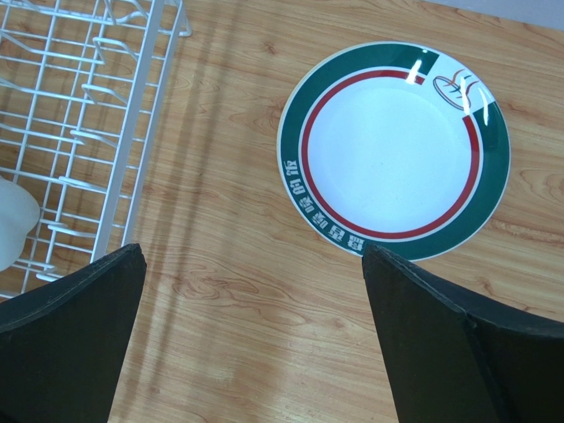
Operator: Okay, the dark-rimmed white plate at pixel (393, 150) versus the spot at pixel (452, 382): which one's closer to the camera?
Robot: The spot at pixel (452, 382).
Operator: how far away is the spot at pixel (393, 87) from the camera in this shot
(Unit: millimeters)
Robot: Approx. 366 mm.
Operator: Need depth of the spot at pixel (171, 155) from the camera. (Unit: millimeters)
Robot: Approx. 373 mm.
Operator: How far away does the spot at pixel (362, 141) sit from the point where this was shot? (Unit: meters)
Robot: Approx. 0.361 m.
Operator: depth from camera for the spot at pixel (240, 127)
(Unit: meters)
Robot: Approx. 0.377 m.
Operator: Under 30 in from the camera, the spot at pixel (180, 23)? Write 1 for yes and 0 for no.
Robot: 1
